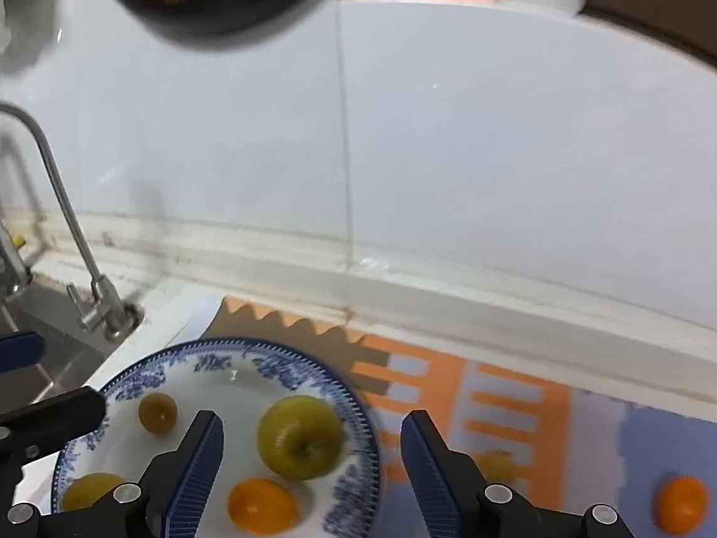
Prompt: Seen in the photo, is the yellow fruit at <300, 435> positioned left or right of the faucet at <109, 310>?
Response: right

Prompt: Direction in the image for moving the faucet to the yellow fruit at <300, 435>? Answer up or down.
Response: down

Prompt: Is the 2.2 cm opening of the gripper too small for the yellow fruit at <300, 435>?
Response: yes

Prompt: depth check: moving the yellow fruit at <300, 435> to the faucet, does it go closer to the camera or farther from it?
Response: farther

